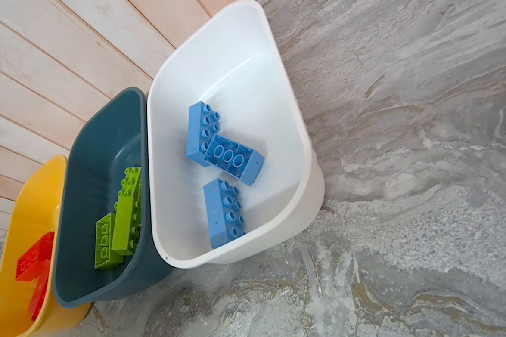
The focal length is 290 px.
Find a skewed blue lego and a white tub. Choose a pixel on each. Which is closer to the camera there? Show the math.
Skewed blue lego: at (225, 219), depth: about 26.9 cm
White tub: at (225, 69), depth: about 36.3 cm
Depths: 26.9 < 36.3
Closer to the camera: skewed blue lego
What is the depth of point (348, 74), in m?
0.29
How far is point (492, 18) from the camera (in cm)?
22.9
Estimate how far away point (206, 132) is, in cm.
33.4
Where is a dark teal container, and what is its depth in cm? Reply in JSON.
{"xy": [110, 147], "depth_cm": 44.9}
